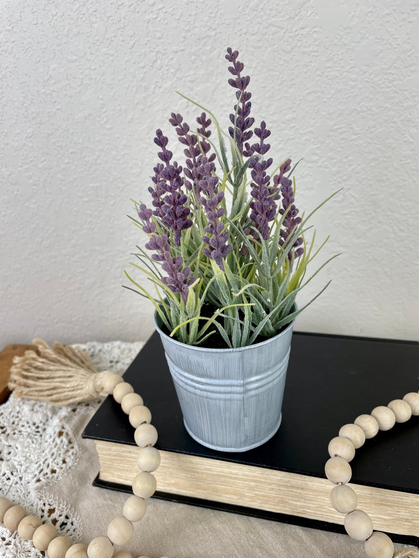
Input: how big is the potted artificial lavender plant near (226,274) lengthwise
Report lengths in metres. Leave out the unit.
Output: 0.272
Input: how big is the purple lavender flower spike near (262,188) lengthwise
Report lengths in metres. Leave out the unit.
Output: 0.084
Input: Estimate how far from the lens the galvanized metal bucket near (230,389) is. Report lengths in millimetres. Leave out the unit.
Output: 363
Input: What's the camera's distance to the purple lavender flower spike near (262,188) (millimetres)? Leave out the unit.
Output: 332
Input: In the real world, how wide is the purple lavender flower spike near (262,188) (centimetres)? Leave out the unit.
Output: 1.6
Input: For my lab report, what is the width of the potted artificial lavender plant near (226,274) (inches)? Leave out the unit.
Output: 5.4
